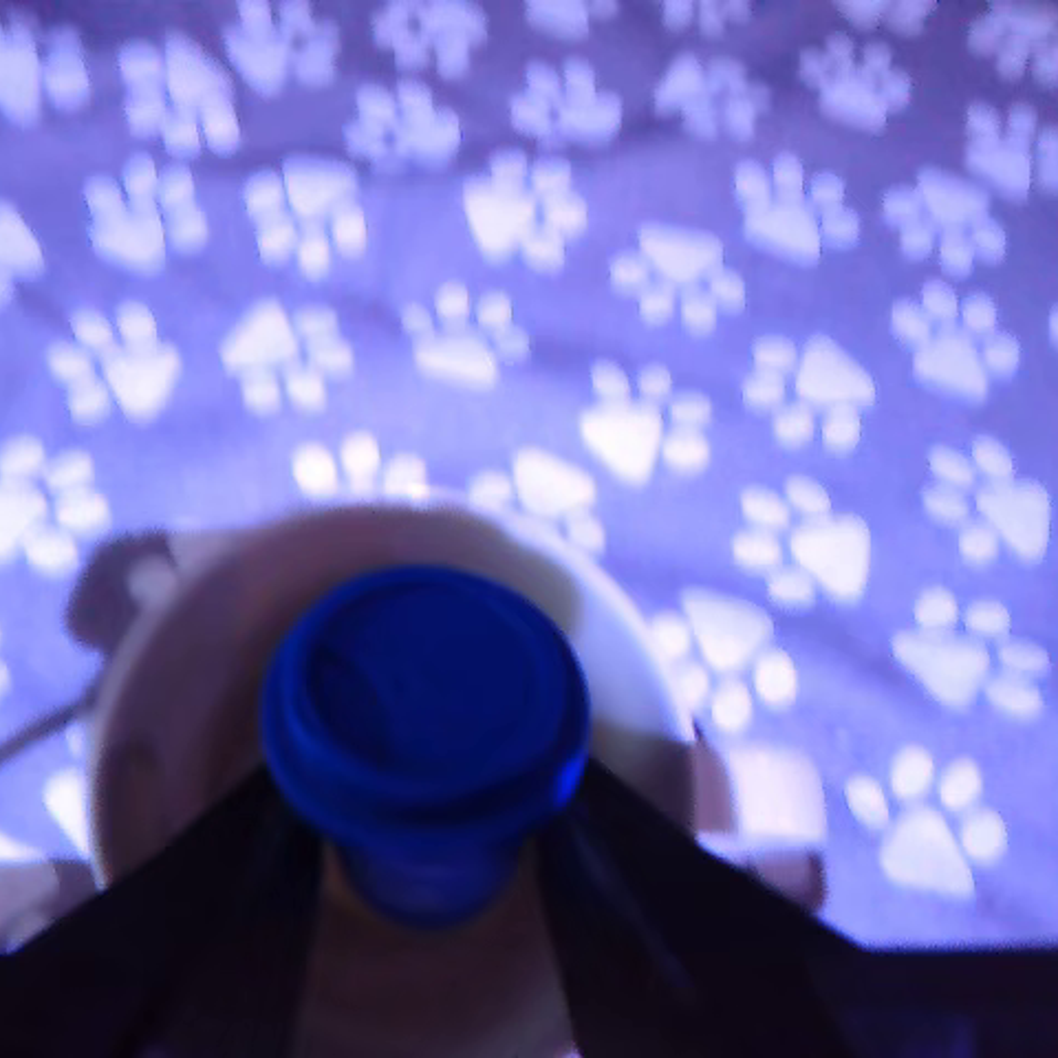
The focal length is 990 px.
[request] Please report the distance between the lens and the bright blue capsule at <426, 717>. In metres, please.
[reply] 0.09 metres
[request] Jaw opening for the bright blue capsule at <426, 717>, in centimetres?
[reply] 3 centimetres
